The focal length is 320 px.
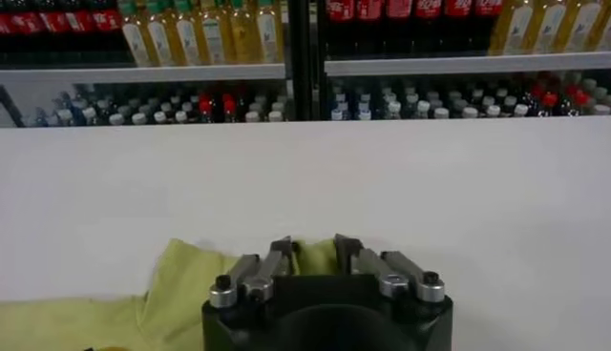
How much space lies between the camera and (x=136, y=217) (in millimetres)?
265

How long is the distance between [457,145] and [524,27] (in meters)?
0.673

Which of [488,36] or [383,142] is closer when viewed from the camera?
[383,142]

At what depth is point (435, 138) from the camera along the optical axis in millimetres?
344

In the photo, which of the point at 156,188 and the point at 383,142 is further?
the point at 383,142

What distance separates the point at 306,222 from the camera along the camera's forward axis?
25.1 centimetres

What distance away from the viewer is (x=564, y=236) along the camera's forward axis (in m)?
0.228

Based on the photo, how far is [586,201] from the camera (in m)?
0.256

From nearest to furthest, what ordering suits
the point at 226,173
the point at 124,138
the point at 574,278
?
1. the point at 574,278
2. the point at 226,173
3. the point at 124,138

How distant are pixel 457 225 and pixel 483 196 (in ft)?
0.150

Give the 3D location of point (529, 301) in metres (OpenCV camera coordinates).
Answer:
(0.132, 0.074, 0.188)

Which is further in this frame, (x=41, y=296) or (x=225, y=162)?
(x=225, y=162)

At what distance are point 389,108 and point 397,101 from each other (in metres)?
0.110

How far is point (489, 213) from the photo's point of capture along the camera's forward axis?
0.251m

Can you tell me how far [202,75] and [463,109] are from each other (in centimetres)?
75.6

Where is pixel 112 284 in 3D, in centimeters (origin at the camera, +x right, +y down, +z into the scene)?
(-13.3, 7.1, 21.2)

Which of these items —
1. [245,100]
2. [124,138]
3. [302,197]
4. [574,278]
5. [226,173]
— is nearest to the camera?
[574,278]

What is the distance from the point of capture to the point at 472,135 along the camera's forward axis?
346 mm

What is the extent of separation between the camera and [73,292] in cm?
20.9

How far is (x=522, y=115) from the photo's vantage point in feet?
2.903

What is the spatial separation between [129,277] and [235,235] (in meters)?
0.076

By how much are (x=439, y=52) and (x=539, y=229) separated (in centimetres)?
71.6

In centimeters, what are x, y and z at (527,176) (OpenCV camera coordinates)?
(19.9, -0.2, 28.6)
